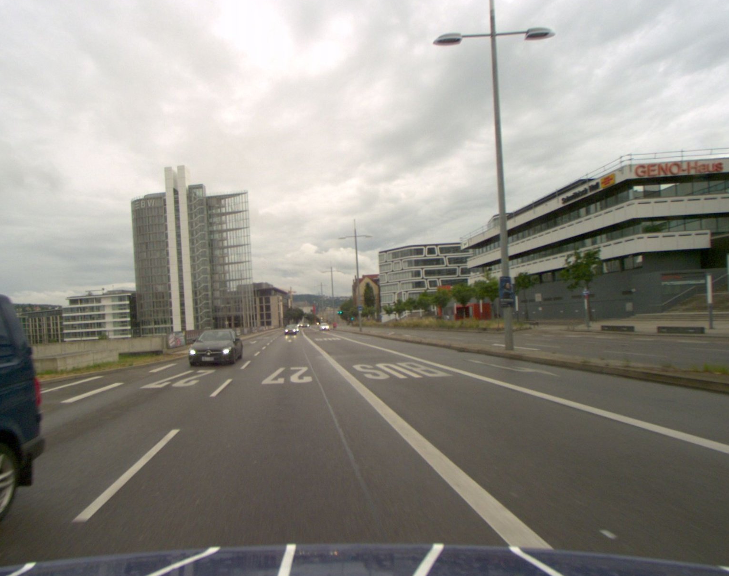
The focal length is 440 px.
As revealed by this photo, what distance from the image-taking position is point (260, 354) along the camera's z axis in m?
22.1

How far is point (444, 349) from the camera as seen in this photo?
897 inches

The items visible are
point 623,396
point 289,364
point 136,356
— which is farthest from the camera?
point 136,356

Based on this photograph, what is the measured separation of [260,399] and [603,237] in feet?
212

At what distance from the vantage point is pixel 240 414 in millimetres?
7609

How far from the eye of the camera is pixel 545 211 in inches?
2788

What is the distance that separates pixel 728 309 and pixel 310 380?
4831cm

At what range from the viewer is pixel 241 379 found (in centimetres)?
1265

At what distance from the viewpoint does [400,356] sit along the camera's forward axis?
19.4m

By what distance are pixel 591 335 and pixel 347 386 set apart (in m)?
27.0

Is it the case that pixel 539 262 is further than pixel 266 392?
Yes

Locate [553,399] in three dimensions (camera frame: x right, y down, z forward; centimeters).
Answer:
(351, 222, 902)

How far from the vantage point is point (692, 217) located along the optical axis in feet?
202

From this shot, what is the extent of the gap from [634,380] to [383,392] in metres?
5.57

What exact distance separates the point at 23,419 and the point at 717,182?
7328 cm

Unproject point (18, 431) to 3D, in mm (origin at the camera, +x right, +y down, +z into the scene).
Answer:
(-3055, 1257, 3267)

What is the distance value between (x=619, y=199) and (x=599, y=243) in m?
5.81

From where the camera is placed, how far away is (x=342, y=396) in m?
9.74

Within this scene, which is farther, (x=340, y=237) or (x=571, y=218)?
(x=571, y=218)

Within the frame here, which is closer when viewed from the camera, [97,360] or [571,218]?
[97,360]

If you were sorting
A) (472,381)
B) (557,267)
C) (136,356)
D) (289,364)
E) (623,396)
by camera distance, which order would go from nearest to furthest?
1. (623,396)
2. (472,381)
3. (289,364)
4. (136,356)
5. (557,267)

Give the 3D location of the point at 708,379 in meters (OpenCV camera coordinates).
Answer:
(7.13, 2.04, 10.58)

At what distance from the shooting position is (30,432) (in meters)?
3.45
